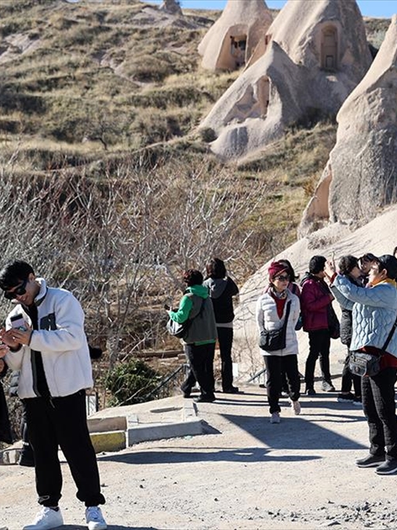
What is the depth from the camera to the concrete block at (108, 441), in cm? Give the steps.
Edge pixels: (91, 442), (126, 438)
Real span parallel to the image plane ≈ 32.9 cm
Span in the image = √((126 - 91)² + (442 - 438)²) = 35 px
Focal length ≈ 1000 px
Depth = focal length · real span / span in the image = 1000 · 32.9 / 35 = 940.0 cm
